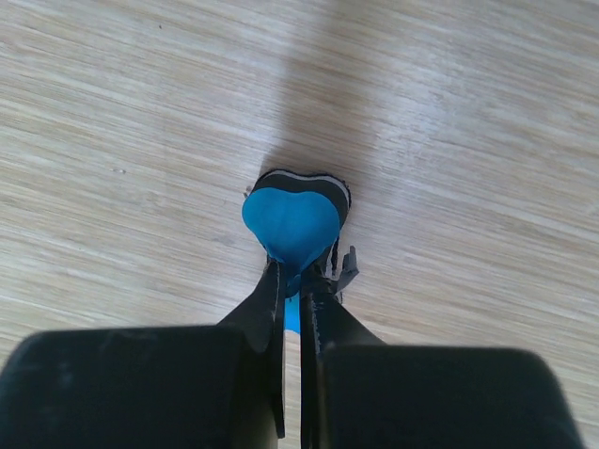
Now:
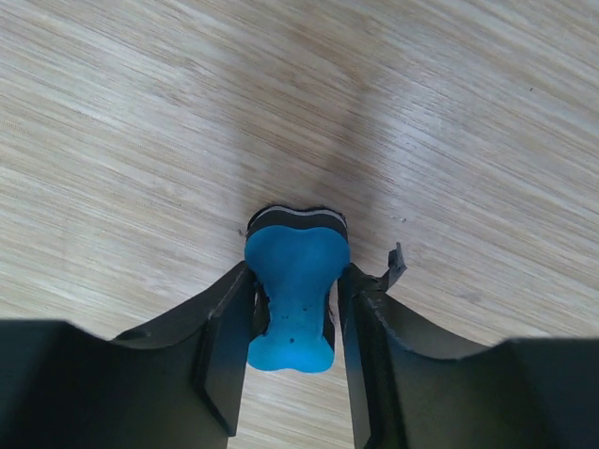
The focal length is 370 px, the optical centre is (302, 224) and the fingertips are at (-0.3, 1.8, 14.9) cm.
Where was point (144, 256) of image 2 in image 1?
out of view
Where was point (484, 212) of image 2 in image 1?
[187, 154]
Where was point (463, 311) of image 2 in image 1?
[224, 254]
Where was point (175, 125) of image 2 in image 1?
out of view
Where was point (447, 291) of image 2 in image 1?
[199, 236]
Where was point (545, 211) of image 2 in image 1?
[241, 145]
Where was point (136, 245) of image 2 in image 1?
out of view
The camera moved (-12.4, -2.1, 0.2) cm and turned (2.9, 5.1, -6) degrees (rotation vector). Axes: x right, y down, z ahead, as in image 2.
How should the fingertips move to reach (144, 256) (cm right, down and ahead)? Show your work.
Match in image 1: out of view, so can't triangulate
Depth ~ 16.0 cm
Right of the camera = (x - centre x) * depth / focal length = (144 - 302) * 16.0 / 370 = -6.8 cm
Down from the camera = (y - centre y) * depth / focal length = (256 - 224) * 16.0 / 370 = 1.4 cm
Offset = (right, down, depth) - fingertips = (-6.8, 1.4, 16.0) - (-0.3, 1.8, 14.9) = (-6.5, -0.4, 1.1) cm
Between the fingers? no
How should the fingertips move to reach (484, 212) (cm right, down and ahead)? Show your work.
Match in image 1: (187, 154)
Lens distortion: small
With the camera's turn undone = (187, 154) rotated by (-2.9, -5.1, 6) degrees = (158, 158)
Disparity in x = 158 - 484 = -326 px
Pixels from centre = 158 - 302 = -144 px
Depth = (focal length * move right - pixels from centre * move ahead) / disparity = (370 * (-12.4) - (-144) * 0.2) / (-326) = (-4588 - (-28.8)) / (-326) = -4559.2 / (-326) = 14.0 cm
Right of the camera = (x - centre x) * depth / focal length = (484 - 302) * 14.0 / 370 = 6.9 cm
Down from the camera = (y - centre y) * depth / focal length = (212 - 224) * 14.0 / 370 = -0.5 cm
Offset = (right, down, depth) - fingertips = (6.9, -0.5, 14.0) - (-0.3, 1.8, 14.9) = (7.2, -2.3, -0.9) cm
Between the fingers? no
